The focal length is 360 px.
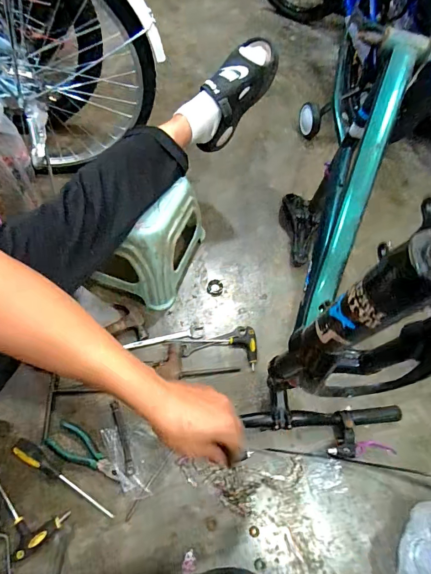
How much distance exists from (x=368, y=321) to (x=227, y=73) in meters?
0.723

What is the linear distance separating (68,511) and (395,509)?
614 millimetres

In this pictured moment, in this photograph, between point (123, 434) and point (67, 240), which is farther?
point (123, 434)

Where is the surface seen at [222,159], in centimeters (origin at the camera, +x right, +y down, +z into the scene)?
(2.3, -41.4, 117.0)

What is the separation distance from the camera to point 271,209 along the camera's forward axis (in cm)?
106.0

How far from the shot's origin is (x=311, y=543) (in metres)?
0.659

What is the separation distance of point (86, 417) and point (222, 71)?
2.552ft

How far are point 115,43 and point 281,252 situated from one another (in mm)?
613

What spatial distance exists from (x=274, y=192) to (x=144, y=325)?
1.885 feet

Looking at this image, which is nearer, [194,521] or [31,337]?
[31,337]

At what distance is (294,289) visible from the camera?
926 millimetres

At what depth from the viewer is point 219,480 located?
68.8 centimetres

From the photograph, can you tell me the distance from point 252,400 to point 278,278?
1.072 feet

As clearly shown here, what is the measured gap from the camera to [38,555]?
610 millimetres

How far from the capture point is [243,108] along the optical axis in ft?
2.696

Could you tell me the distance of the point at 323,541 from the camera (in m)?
0.661

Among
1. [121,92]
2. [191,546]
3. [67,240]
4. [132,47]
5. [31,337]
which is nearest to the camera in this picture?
[31,337]

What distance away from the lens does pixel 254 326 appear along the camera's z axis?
0.861 meters

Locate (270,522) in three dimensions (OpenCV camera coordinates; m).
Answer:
(0.101, 0.438, 0.669)

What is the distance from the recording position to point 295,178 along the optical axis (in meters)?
1.118

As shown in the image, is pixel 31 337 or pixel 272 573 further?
pixel 272 573

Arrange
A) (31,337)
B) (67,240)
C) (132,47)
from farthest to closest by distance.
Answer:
(132,47) → (67,240) → (31,337)

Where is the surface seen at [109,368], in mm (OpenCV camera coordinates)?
(-108, 83, 365)
